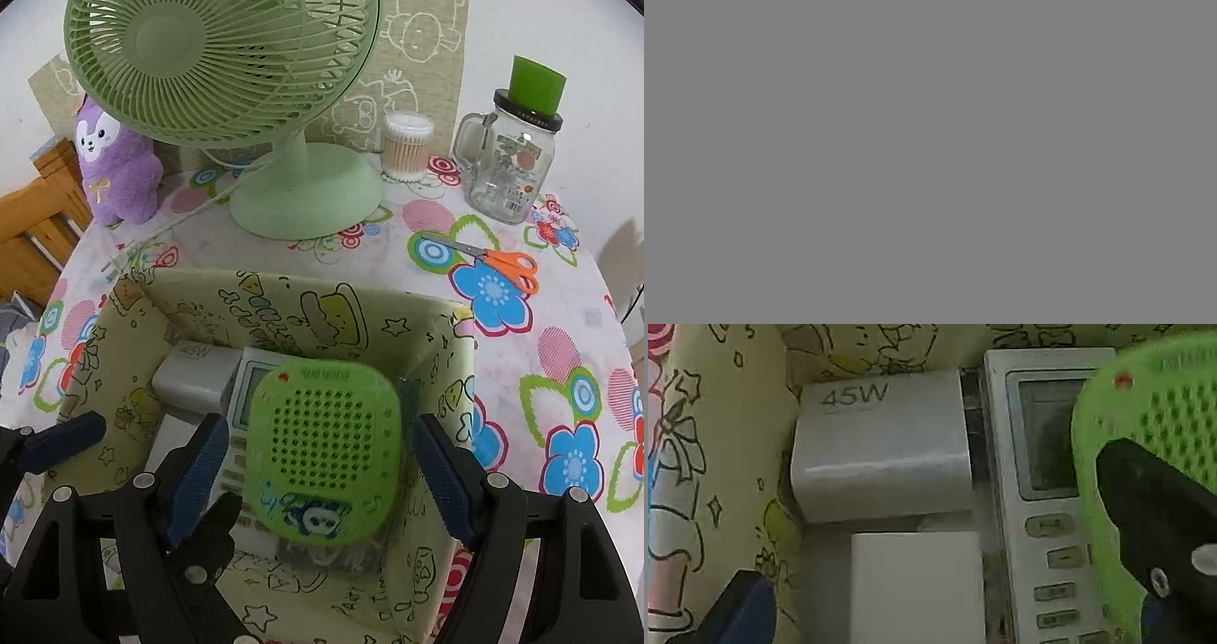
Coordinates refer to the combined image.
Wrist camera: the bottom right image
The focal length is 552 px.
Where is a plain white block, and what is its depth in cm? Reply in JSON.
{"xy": [919, 608], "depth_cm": 15.0}
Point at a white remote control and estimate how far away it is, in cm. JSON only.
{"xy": [1051, 523], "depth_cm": 15.5}
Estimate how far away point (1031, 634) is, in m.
0.147
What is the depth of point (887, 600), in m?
0.151
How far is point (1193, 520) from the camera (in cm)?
8.2
